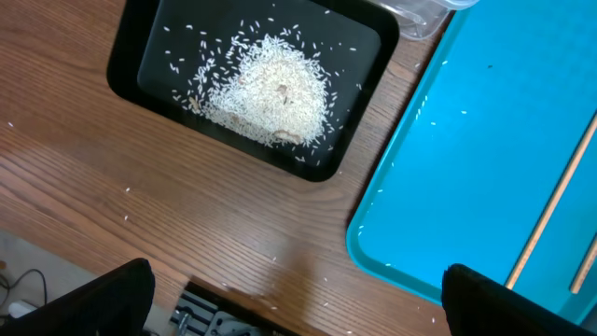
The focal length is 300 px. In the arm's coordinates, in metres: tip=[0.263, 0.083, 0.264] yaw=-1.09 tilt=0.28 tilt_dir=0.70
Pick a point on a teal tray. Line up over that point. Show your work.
Teal tray: at (500, 110)
Where the gripper would land: (313, 157)
Offset right in the image ≈ 0.206 m
Offset up in the image ≈ 0.057 m
Image right, in the arm's axes = (cos(yaw), sin(yaw)) = (cos(-1.09), sin(-1.09)) = (0.462, -0.887)
Image up, in the arm's axes = (-sin(yaw), cos(yaw)) = (0.887, 0.462)
Move = offset right × image right + offset up × image up = 0.206 × (0.462, -0.887) + 0.057 × (0.887, 0.462) = (0.146, -0.156) m
New position = tip + move = (0.263, 0.083) + (0.146, -0.156) = (0.409, -0.073) m
Distance to move = √(0.146² + (-0.156)²) = 0.214 m
Already lined up (within 0.02 m)? 0.214 ≥ 0.02, so no
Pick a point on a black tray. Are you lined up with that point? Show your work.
Black tray: at (357, 24)
Where the gripper would land: (313, 157)
Offset right in the image ≈ 0.046 m
Offset up in the image ≈ 0.146 m
Image right, in the arm's axes = (cos(yaw), sin(yaw)) = (cos(-1.09), sin(-1.09)) = (0.462, -0.887)
Image up, in the arm's axes = (-sin(yaw), cos(yaw)) = (0.887, 0.462)
Move = offset right × image right + offset up × image up = 0.046 × (0.462, -0.887) + 0.146 × (0.887, 0.462) = (0.151, 0.027) m
New position = tip + move = (0.263, 0.083) + (0.151, 0.027) = (0.414, 0.110) m
Distance to move = √(0.151² + 0.027²) = 0.153 m
Lined up (within 0.02 m)? 0.153 ≥ 0.02, so no
